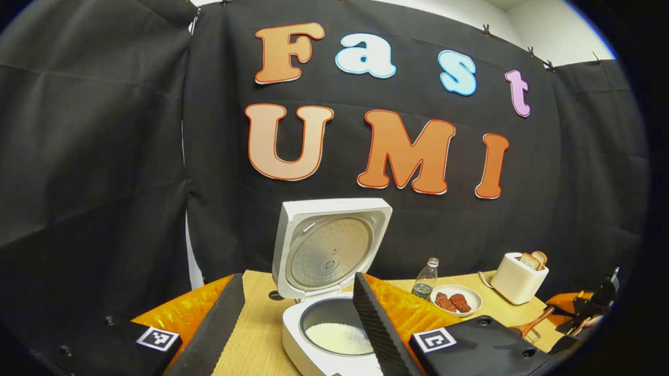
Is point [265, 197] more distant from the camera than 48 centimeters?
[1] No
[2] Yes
2
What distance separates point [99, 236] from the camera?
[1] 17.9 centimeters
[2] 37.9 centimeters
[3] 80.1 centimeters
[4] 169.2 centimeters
2
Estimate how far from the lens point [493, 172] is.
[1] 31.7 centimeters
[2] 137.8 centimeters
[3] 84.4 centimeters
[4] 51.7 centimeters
3
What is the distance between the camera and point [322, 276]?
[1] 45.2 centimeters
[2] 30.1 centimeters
1
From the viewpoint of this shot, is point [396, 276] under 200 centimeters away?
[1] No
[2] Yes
2
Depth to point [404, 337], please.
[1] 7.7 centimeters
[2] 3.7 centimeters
1
